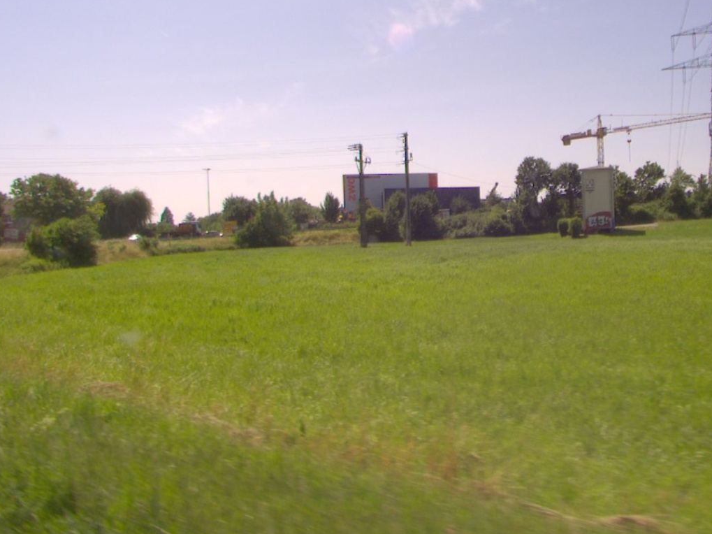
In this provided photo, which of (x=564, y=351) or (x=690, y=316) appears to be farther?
(x=690, y=316)

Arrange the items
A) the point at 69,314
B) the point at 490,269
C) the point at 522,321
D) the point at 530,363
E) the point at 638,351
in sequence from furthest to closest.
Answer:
the point at 490,269
the point at 69,314
the point at 522,321
the point at 638,351
the point at 530,363

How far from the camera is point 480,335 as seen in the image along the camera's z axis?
585 inches

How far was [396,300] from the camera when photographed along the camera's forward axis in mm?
23441

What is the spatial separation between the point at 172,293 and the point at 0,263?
33.4 meters

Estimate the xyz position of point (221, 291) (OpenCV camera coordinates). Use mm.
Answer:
(-5229, 910, 28877)

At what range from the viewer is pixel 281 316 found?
19033 millimetres

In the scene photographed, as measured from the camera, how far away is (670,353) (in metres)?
11.4

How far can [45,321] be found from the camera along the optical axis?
2136 centimetres

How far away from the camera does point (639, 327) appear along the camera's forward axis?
1493 cm

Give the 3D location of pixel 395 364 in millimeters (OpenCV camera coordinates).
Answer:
(701, 1615, 11992)

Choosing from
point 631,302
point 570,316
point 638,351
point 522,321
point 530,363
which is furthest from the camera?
point 631,302

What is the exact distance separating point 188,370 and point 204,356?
1711mm

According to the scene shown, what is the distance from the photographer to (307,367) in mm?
12464

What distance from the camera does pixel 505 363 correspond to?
1172 centimetres

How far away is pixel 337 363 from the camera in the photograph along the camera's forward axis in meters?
13.0

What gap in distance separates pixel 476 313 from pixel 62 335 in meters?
10.5

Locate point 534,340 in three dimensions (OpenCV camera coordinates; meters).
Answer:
(3.46, 1.39, 12.99)

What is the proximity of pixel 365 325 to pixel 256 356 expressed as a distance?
395 centimetres

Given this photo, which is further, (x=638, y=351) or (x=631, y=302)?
(x=631, y=302)

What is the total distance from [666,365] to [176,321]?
1383cm

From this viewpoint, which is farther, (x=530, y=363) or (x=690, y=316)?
(x=690, y=316)

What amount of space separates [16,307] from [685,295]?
75.2 ft
